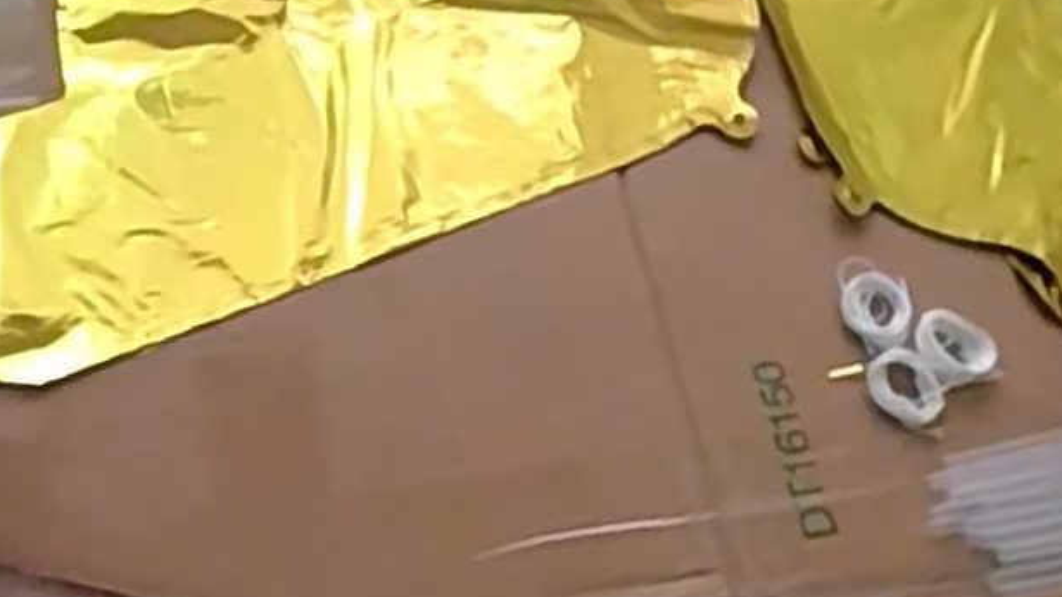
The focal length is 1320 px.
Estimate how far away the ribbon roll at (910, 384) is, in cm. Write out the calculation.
Opposite edges: (880, 352), (929, 429)
Physical size ≈ 3.2 cm
Size in the image = √((929 − 880)² + (429 − 352)²) = 91 px
Distance from the camera = focal length × physical size ÷ size in the image = 1320 × 3.2 ÷ 91 = 46.4 cm
